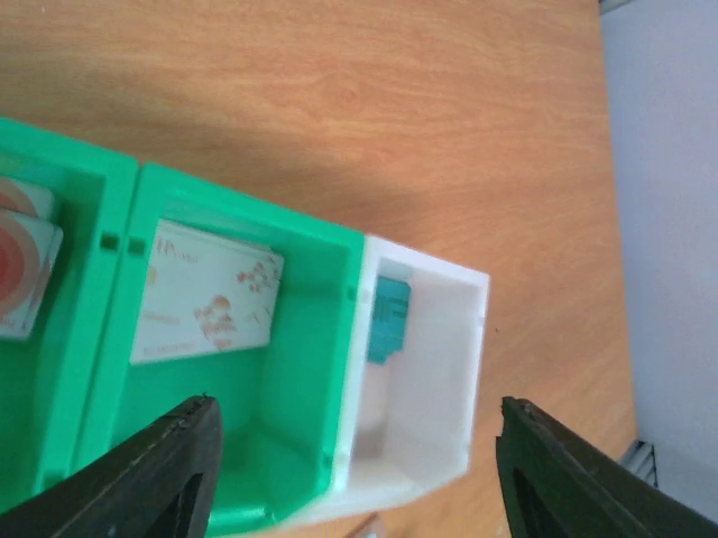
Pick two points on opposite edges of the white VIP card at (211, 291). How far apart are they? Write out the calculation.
Actual span ≈ 6.9 cm
Opposite edges: (199, 355), (222, 238)
Span in the image = √((222 - 199)² + (355 - 238)²) = 119 px
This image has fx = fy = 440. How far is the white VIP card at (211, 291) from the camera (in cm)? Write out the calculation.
Depth = focal length × actual span / span in the image = 440 × 6.9 / 119 = 25.5 cm
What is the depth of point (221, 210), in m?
0.197
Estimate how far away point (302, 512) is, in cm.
24.3
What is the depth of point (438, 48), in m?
0.407
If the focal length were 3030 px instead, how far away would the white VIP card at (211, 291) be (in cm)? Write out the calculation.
Depth = focal length × actual span / span in the image = 3030 × 6.9 / 119 = 175.7 cm
